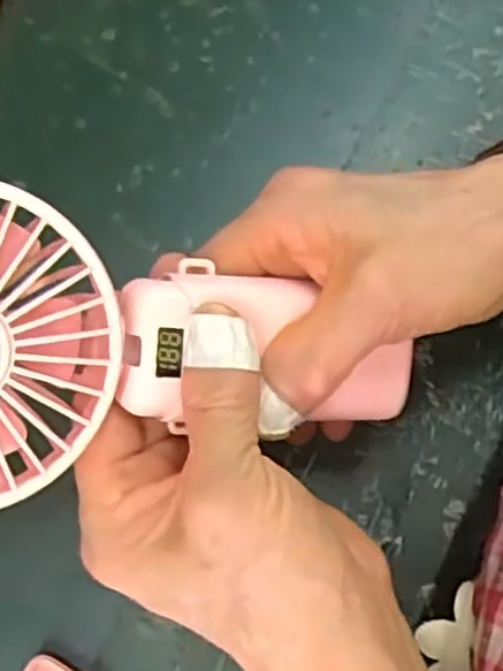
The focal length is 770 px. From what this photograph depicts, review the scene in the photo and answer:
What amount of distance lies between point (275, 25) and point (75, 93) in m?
0.102

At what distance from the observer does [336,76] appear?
0.366 m

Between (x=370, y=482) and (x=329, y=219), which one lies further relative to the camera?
(x=370, y=482)

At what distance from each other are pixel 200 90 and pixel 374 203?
16.5cm

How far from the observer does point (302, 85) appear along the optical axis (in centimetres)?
36.3

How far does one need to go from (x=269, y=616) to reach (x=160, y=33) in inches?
10.98

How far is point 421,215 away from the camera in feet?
0.731

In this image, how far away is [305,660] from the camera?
0.662ft

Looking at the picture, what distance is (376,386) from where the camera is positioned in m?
0.256

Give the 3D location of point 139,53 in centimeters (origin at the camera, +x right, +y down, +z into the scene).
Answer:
(-5.3, -13.4, 36.3)

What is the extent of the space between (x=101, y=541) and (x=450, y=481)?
6.09 inches

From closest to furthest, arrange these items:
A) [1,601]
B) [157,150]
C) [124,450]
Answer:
[124,450]
[1,601]
[157,150]

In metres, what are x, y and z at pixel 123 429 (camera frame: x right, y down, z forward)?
(-0.038, 0.028, 0.230)

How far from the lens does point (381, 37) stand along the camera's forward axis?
37.4cm

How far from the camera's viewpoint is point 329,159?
355 mm

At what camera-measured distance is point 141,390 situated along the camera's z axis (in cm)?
22.7

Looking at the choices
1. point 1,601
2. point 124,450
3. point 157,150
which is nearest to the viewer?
point 124,450

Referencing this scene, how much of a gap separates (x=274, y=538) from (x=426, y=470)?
0.134 m

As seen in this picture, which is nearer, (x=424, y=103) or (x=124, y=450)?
(x=124, y=450)

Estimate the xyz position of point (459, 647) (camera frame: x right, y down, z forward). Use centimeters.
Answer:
(6.5, 9.8, 25.2)

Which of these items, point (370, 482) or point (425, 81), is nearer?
point (370, 482)

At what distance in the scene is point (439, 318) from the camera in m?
0.221

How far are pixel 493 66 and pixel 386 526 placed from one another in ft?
0.723
